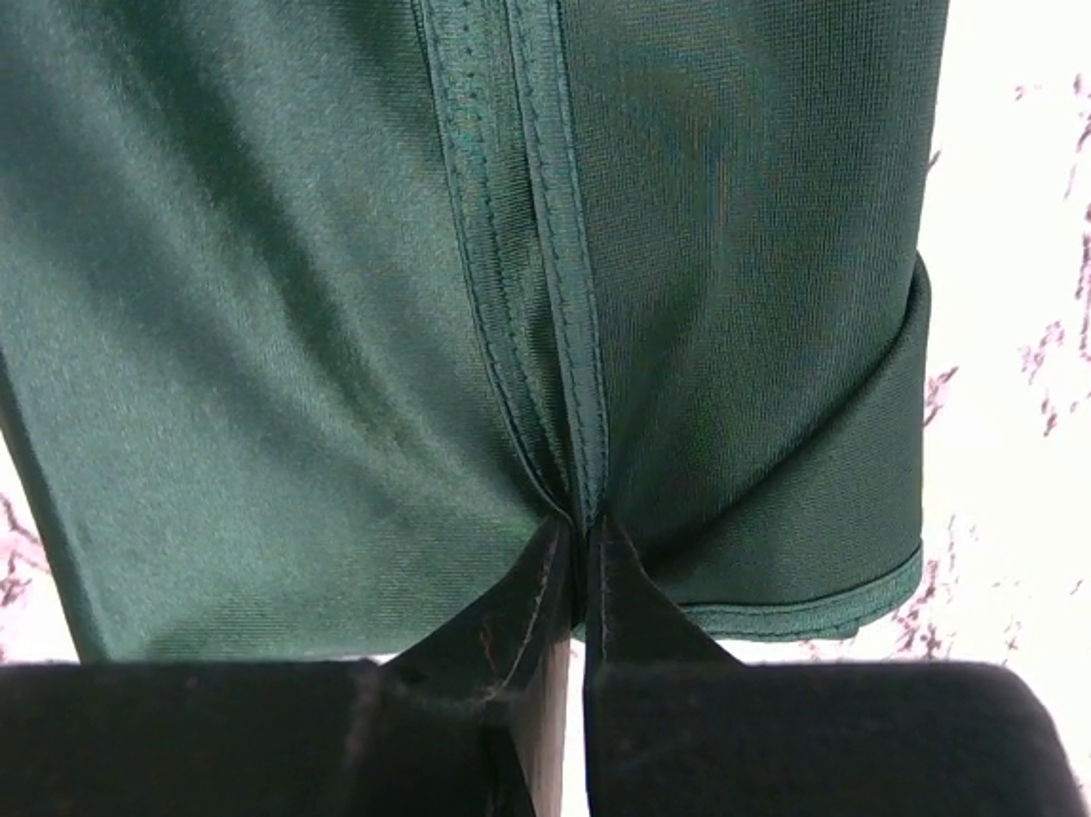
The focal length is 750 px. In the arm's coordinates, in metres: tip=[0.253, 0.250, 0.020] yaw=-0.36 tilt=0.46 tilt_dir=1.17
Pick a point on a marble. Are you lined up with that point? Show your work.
Marble: pixel (1071, 227)
Going straight down, the gripper lands at: (583, 523)
Error right in the picture ≈ 0.088 m
Error up in the picture ≈ 0.058 m
Picture right, in the arm's axes = (cos(yaw), sin(yaw)) = (cos(-0.36), sin(-0.36)) = (0.936, -0.352)
Picture up, in the arm's axes = (-sin(yaw), cos(yaw)) = (0.352, 0.936)
Move = error right × picture right + error up × picture up = 0.088 × (0.936, -0.352) + 0.058 × (0.352, 0.936) = (0.103, 0.023) m
New position = tip + move = (0.253, 0.250) + (0.103, 0.023) = (0.356, 0.273) m
Length of the move = √(0.103² + 0.023²) = 0.106 m
Lined up (within 0.02 m)? 0.106 ≥ 0.02, so no
